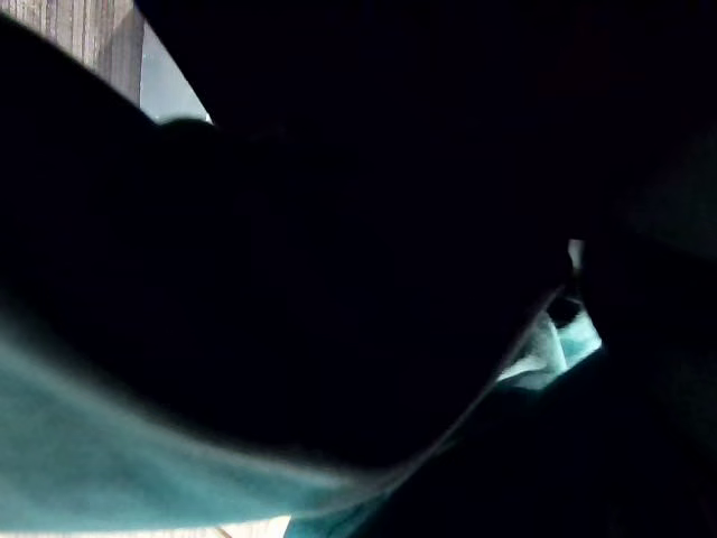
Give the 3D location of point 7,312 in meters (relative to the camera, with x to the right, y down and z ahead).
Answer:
(-0.037, 0.003, 0.034)

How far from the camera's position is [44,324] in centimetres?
3.6

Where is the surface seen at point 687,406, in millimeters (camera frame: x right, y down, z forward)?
(39, 15, 41)

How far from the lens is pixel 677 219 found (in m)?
0.041

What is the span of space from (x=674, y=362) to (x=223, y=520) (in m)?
0.067

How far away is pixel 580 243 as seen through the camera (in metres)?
0.057

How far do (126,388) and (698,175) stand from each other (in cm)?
7.0

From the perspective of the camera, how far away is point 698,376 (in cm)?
6.5

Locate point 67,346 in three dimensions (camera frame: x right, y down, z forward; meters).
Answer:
(-0.032, 0.007, 0.036)

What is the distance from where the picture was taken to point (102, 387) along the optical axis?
3.7cm

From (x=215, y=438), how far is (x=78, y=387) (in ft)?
0.053

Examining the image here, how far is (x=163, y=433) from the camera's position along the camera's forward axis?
39mm

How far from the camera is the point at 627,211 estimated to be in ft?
0.151

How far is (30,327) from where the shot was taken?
35 millimetres

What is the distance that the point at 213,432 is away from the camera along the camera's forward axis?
40mm
